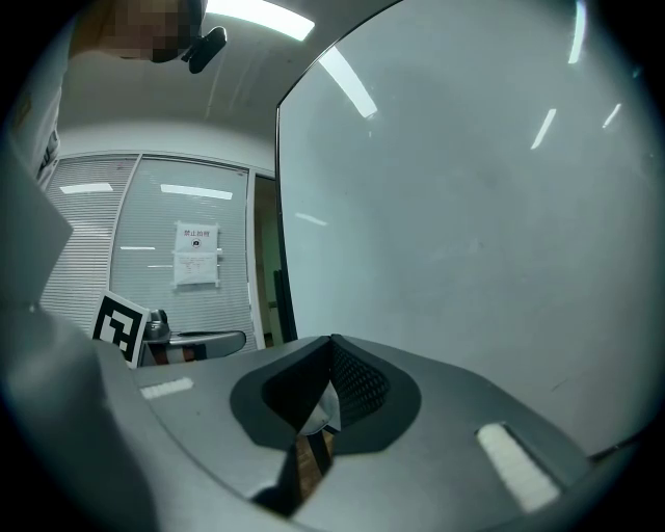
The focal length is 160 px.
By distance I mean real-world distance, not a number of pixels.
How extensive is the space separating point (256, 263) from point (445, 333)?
4.415 ft

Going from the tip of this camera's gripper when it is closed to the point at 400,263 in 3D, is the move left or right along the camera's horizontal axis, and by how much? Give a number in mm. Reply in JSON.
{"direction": "right", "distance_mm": 73}

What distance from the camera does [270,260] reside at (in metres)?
1.35

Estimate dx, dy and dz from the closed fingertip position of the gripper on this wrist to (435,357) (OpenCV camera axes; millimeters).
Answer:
(102, 35, 12)

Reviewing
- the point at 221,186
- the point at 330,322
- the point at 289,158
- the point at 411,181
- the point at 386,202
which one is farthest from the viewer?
the point at 221,186

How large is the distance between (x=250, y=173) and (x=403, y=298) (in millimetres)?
1731

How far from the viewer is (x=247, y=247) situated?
3.932 feet

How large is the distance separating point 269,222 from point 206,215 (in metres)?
0.56

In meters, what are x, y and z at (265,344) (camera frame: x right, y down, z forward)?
(-0.551, 0.660, 1.139)

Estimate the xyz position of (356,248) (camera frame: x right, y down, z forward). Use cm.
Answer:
(2.7, -1.7, 18.2)

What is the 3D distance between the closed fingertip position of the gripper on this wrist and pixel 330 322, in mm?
108

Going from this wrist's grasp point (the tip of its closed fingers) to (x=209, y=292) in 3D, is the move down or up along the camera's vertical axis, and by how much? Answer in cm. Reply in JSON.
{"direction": "down", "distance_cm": 15.8}

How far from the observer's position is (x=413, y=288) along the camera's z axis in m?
0.14

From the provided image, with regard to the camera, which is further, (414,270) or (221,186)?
(221,186)

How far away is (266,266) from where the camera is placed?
1.32m

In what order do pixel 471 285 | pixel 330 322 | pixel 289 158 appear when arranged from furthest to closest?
pixel 289 158
pixel 330 322
pixel 471 285

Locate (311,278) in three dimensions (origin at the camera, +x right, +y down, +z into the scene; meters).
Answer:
(-0.034, 0.024, 0.240)

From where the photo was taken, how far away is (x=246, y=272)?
1164 millimetres

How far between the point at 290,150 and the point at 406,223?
30.7 cm

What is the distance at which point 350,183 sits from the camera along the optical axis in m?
0.19

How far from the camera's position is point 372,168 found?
165mm

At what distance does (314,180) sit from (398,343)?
254 millimetres

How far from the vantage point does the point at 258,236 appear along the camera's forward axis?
1304 mm

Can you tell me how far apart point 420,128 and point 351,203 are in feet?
0.38

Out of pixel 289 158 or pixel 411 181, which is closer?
pixel 411 181

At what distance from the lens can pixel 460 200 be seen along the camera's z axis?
107 mm

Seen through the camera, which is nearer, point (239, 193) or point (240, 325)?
point (240, 325)
